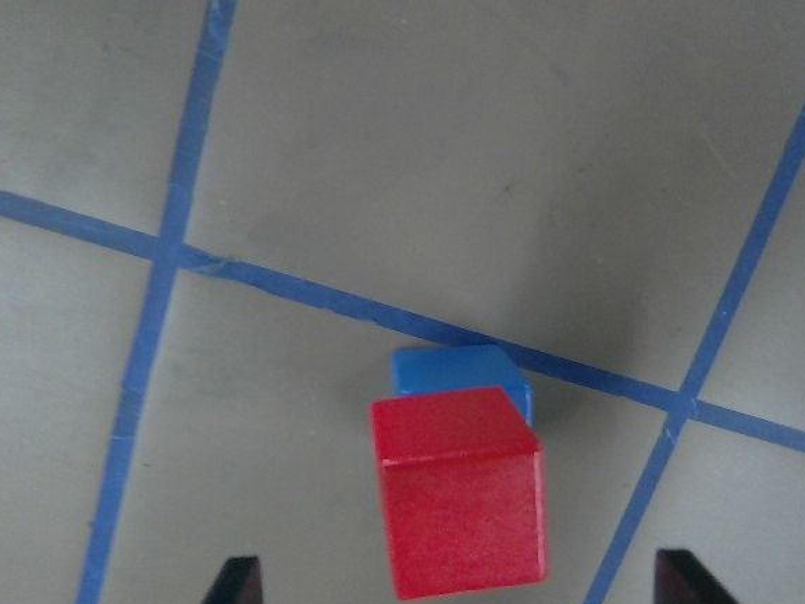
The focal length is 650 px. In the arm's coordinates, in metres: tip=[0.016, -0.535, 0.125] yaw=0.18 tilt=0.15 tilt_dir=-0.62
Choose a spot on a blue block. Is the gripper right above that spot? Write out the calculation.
Blue block: at (423, 369)
Where the gripper would land: (435, 509)
Offset right in the image ≈ 0.006 m
Offset up in the image ≈ 0.023 m
Image right, in the arm's axes = (cos(yaw), sin(yaw)) = (cos(0.18), sin(0.18)) = (0.984, 0.179)
Image up, in the arm's axes = (-sin(yaw), cos(yaw)) = (-0.179, 0.984)
Move = offset right × image right + offset up × image up = 0.006 × (0.984, 0.179) + 0.023 × (-0.179, 0.984) = (0.002, 0.024) m
Goal = tip + move = (0.016, -0.535) + (0.002, 0.024) = (0.018, -0.511) m
Length of the move = √(0.002² + 0.024²) = 0.024 m
Lined up (within 0.02 m)? 0.024 ≥ 0.02, so no
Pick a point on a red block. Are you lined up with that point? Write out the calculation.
Red block: at (460, 455)
Where the gripper would land: (435, 509)
Offset right in the image ≈ 0.009 m
Offset up in the image ≈ 0.016 m
Image right, in the arm's axes = (cos(yaw), sin(yaw)) = (cos(0.18), sin(0.18)) = (0.984, 0.179)
Image up, in the arm's axes = (-sin(yaw), cos(yaw)) = (-0.179, 0.984)
Move = offset right × image right + offset up × image up = 0.009 × (0.984, 0.179) + 0.016 × (-0.179, 0.984) = (0.006, 0.017) m
Goal = tip + move = (0.016, -0.535) + (0.006, 0.017) = (0.022, -0.518) m
Length of the move = √(0.006² + 0.017²) = 0.018 m
Lined up (within 0.02 m)? 0.018 < 0.02, so yes
